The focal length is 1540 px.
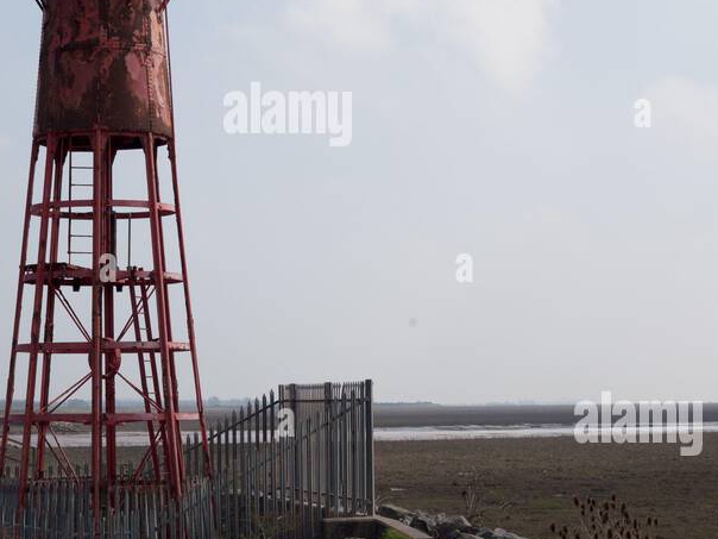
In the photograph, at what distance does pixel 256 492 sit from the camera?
79.0ft

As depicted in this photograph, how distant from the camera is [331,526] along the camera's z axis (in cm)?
2267

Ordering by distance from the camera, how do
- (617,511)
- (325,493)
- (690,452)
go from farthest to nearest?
(690,452) → (617,511) → (325,493)

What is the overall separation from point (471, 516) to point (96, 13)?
415 inches

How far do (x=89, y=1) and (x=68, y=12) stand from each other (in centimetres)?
44

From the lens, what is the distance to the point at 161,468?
93.7 ft

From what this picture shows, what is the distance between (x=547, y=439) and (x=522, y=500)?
3660 cm

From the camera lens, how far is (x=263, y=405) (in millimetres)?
24127

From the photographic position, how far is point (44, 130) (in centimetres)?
2647

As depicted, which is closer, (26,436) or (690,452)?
(26,436)

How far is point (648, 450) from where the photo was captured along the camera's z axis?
62.0 meters

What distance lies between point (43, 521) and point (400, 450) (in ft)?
152

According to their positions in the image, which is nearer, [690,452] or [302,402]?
[302,402]

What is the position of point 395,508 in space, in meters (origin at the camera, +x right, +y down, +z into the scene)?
(0.58, 3.89, 25.48)

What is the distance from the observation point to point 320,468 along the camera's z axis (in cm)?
2369

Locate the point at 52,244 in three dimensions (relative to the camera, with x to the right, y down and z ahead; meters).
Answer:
(-5.33, -0.43, 26.62)

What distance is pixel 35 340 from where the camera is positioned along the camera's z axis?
26326 mm

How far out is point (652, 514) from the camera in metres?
35.9

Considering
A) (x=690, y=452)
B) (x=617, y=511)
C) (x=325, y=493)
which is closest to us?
(x=325, y=493)

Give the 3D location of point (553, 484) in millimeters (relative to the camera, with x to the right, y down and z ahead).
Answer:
(5693, 6300, 46096)

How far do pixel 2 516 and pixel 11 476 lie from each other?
3.12 m

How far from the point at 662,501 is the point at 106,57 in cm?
2037
